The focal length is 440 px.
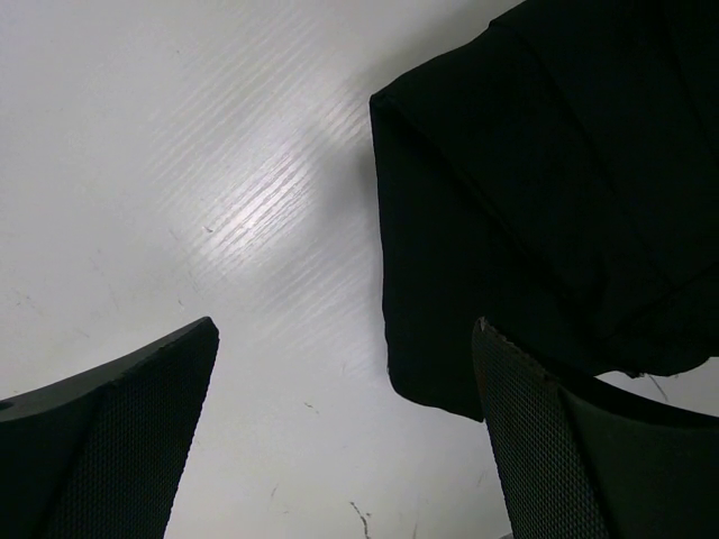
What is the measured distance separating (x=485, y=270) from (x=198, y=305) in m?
0.17

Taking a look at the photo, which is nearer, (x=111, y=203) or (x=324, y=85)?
(x=324, y=85)

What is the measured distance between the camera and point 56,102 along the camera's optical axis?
8.96 inches

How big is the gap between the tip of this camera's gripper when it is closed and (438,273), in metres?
0.10

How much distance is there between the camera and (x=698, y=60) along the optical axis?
0.18 meters

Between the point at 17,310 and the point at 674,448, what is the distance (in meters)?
0.33

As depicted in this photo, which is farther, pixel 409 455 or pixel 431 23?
pixel 409 455

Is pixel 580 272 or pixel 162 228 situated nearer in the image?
pixel 580 272

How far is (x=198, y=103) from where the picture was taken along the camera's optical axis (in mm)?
224

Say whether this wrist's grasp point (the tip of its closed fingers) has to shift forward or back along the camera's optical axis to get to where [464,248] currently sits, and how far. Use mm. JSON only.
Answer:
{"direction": "forward", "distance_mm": 77}

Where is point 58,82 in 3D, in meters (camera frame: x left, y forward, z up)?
(0.154, 0.224, 0.098)

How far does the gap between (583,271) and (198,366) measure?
190 millimetres

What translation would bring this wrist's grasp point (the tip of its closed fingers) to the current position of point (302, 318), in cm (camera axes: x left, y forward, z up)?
(2.8, 11.3, -1.0)

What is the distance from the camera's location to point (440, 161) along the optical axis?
21.0 cm

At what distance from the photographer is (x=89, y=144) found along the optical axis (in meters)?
0.23

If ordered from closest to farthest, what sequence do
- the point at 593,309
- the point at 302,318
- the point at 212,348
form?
the point at 212,348 → the point at 593,309 → the point at 302,318

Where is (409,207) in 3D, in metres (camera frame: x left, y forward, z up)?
(-0.025, 0.222, 0.033)

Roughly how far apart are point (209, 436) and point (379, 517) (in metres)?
0.13

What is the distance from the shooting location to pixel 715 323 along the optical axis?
21.6cm

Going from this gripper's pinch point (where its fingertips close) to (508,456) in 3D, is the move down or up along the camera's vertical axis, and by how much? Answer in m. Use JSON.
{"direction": "down", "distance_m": 0.029}

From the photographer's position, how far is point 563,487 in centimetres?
8.0

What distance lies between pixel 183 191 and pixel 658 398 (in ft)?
1.00

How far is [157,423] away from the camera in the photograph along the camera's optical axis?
10.5 centimetres

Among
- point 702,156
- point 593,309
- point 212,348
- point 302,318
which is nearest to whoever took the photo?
point 212,348

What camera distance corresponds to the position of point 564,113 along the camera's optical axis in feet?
0.64

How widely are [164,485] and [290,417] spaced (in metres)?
0.18

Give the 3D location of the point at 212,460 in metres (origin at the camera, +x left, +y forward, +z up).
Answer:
(0.102, 0.304, -0.130)
